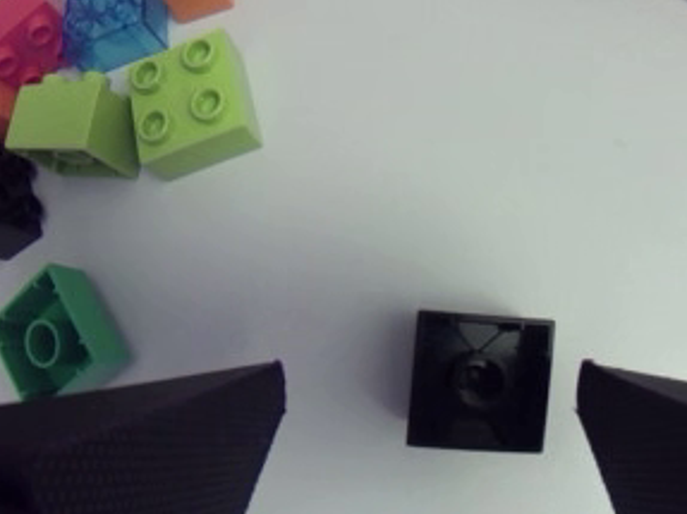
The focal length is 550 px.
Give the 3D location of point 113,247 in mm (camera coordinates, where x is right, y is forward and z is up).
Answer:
(-71, 157, 2)

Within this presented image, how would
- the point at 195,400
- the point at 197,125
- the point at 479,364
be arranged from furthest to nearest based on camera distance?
the point at 197,125 → the point at 479,364 → the point at 195,400

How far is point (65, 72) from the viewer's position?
170mm

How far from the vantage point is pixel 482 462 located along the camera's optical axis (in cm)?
13.6

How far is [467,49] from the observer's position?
150 millimetres

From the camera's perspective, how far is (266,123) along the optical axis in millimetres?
155

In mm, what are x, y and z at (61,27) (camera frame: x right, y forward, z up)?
(-96, 151, 72)

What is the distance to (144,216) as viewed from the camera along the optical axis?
0.157m

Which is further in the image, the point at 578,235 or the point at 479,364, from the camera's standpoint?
the point at 578,235

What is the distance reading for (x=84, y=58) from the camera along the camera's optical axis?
0.507ft

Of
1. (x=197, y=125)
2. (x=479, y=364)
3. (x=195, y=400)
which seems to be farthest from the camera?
(x=197, y=125)

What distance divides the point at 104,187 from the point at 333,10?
0.090m

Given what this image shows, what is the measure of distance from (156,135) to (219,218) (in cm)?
3.1

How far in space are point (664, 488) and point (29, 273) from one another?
182mm

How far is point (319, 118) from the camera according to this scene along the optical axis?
0.153m

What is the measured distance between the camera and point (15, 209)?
147 millimetres

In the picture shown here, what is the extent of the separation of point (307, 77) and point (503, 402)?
4.17 inches

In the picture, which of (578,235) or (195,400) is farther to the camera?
(578,235)

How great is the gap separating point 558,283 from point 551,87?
5.8cm

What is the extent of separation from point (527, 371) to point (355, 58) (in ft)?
0.332

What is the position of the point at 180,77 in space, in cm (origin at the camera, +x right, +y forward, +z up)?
(-4.6, 14.0, 4.8)

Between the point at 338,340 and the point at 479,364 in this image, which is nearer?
the point at 479,364

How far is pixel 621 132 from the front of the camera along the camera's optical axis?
14.1cm
